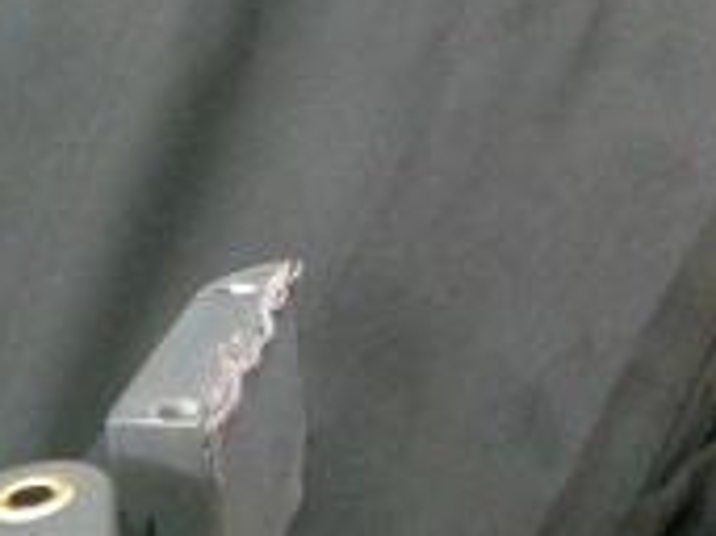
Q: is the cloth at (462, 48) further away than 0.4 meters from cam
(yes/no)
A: no
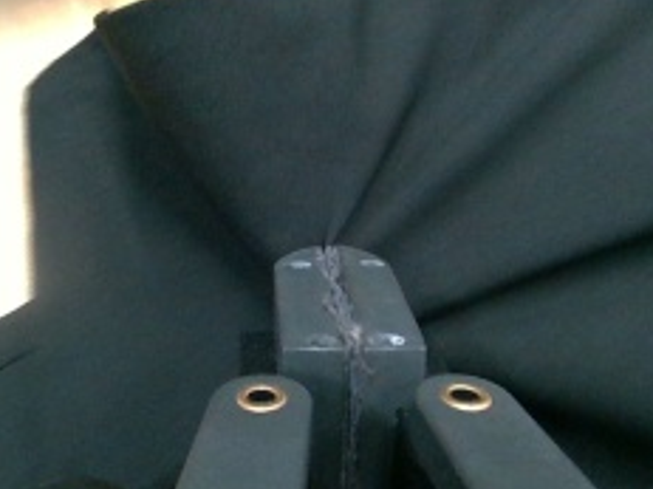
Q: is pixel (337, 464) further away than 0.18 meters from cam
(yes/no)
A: no
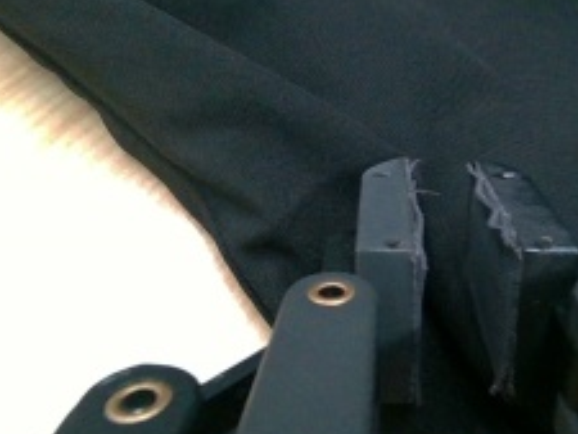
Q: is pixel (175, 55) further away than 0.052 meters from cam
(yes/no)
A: yes
